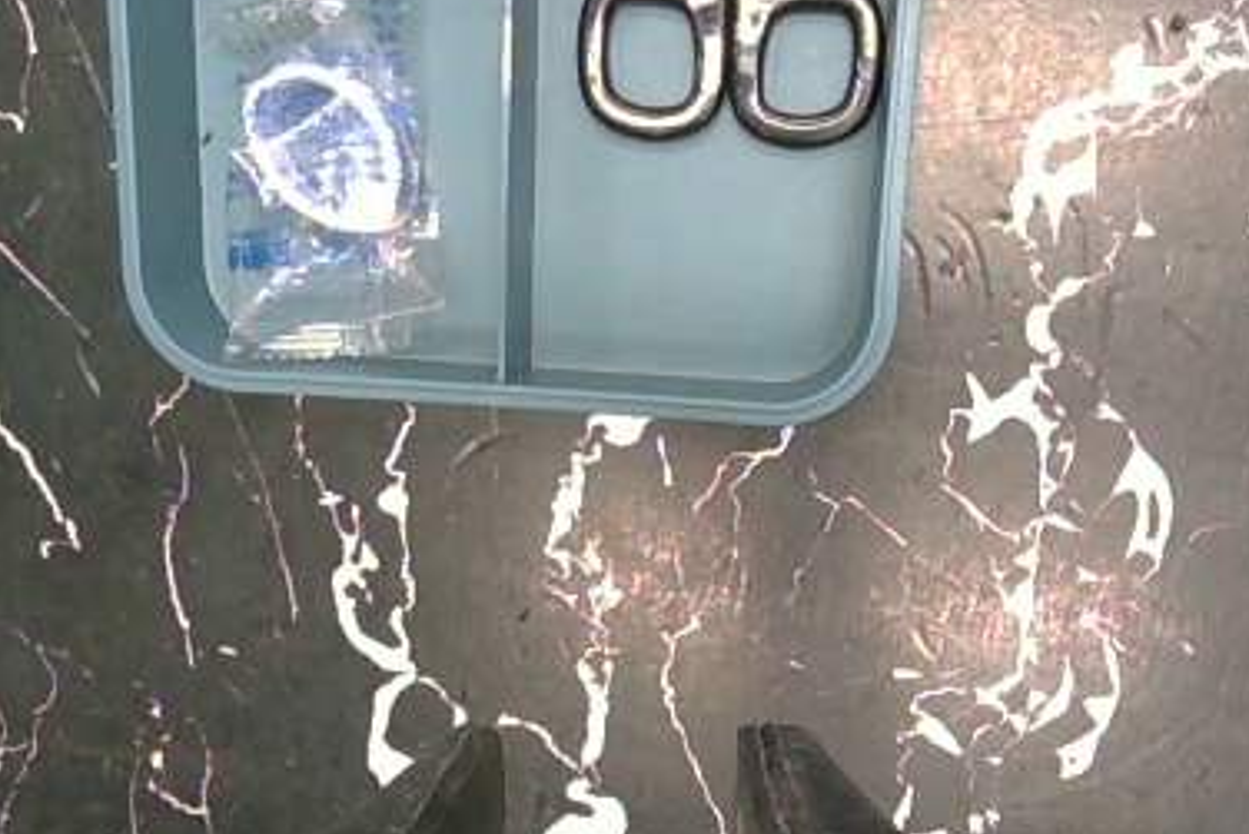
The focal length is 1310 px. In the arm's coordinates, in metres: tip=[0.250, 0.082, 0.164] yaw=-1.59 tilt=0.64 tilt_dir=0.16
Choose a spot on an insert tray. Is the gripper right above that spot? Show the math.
Insert tray: at (685, 287)
Where the gripper would land: (723, 507)
Offset right in the image ≈ -0.009 m
Offset up in the image ≈ 0.048 m
Image right, in the arm's axes = (cos(yaw), sin(yaw)) = (cos(-1.59), sin(-1.59)) = (-0.019, -1.000)
Image up, in the arm's axes = (-sin(yaw), cos(yaw)) = (1.000, -0.019)
Move = offset right × image right + offset up × image up = -0.009 × (-0.019, -1.000) + 0.048 × (1.000, -0.019) = (0.048, 0.008) m
Target = tip + move = (0.250, 0.082) + (0.048, 0.008) = (0.298, 0.090) m
Distance to move = √(0.048² + 0.008²) = 0.049 m
Lined up (within 0.02 m)? 0.049 ≥ 0.02, so no
